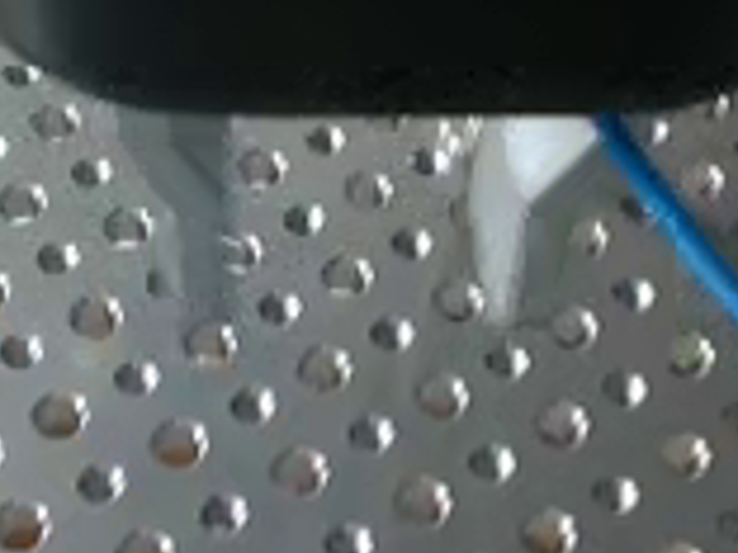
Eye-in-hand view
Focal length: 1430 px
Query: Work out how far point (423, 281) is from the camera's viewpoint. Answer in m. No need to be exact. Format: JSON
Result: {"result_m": 0.26}
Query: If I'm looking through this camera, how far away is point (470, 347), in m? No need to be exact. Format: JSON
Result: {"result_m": 0.25}
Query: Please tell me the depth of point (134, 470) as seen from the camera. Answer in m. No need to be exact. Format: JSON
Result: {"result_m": 0.23}
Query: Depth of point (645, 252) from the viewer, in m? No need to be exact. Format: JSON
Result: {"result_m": 0.27}
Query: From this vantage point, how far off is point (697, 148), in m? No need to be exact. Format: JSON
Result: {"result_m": 0.28}
